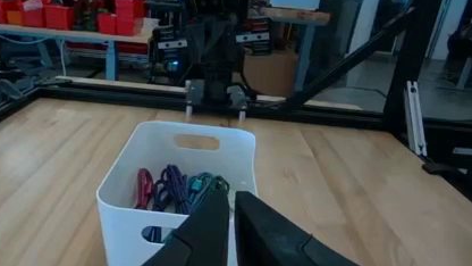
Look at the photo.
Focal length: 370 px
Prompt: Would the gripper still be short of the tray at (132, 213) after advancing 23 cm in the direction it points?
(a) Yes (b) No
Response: (b)

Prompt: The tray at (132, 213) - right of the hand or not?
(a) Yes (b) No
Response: (b)

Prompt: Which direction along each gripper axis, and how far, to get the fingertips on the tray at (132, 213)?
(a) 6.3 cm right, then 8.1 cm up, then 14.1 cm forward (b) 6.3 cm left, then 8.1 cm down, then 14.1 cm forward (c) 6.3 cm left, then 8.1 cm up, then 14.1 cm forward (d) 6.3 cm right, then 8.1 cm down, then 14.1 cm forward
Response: (b)

